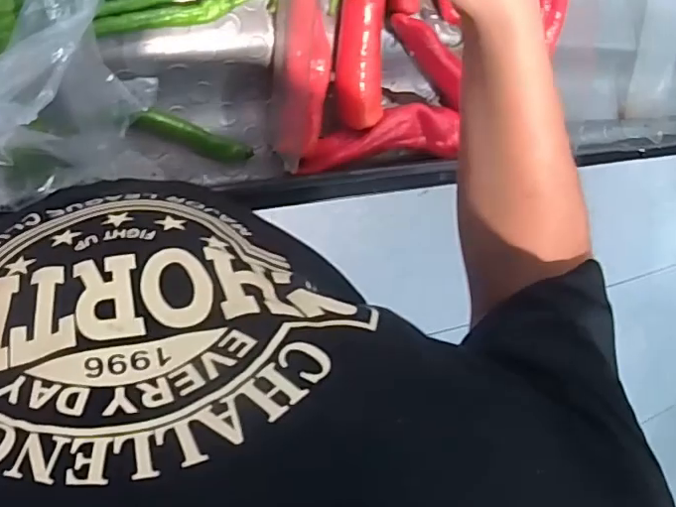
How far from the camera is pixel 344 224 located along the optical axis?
5.617ft

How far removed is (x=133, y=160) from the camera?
0.501 meters

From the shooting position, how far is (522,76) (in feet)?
1.110

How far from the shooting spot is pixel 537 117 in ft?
1.154

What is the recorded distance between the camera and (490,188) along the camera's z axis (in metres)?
0.389

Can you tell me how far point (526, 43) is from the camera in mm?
328
